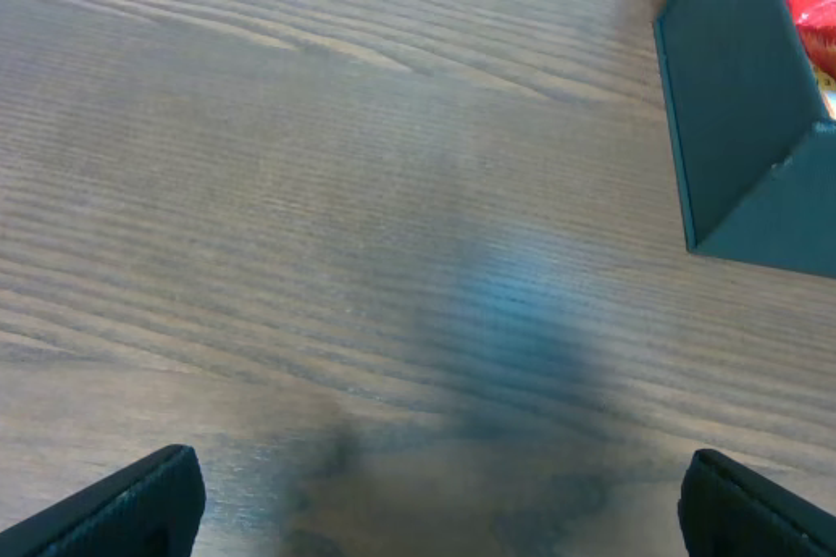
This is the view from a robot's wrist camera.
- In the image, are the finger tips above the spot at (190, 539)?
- Yes.
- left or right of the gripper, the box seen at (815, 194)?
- Relative to the gripper, the box seen at (815, 194) is on the right.
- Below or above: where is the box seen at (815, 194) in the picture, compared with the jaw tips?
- In the picture, the box seen at (815, 194) is above the jaw tips.
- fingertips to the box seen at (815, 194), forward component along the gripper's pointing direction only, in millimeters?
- Moving straight along its axis, the tool tip reaches the level of the box seen at (815, 194) after 121 millimeters.
